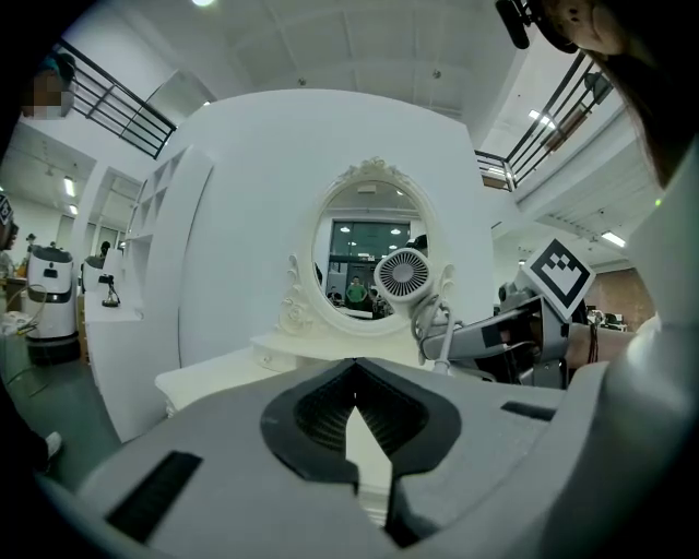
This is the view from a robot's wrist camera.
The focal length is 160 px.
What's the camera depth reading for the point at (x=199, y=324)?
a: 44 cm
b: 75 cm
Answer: b
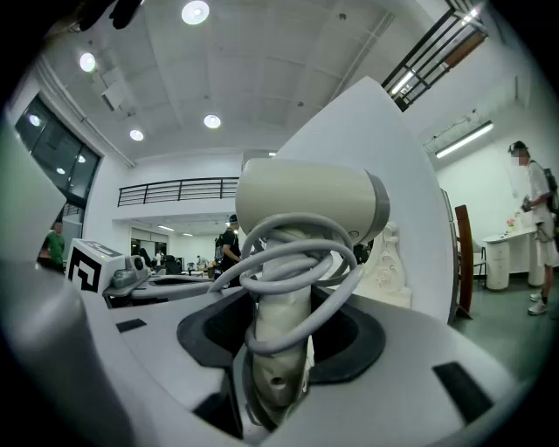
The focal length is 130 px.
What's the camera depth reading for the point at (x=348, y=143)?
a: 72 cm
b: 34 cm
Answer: a
